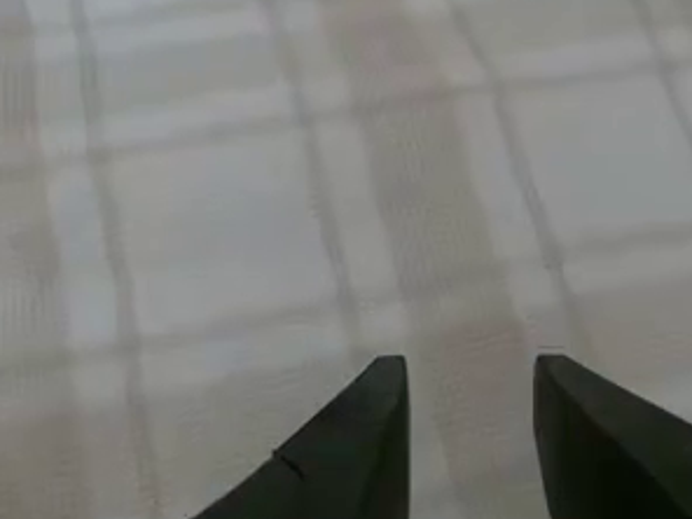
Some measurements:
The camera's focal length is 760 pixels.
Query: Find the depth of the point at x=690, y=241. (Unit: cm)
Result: 14.9
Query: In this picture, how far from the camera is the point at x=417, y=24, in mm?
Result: 169
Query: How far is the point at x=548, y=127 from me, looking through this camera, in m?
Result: 0.159
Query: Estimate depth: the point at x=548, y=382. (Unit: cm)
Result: 9.6
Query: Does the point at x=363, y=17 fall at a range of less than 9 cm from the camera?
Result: No.
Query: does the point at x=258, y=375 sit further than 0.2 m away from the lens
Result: No.
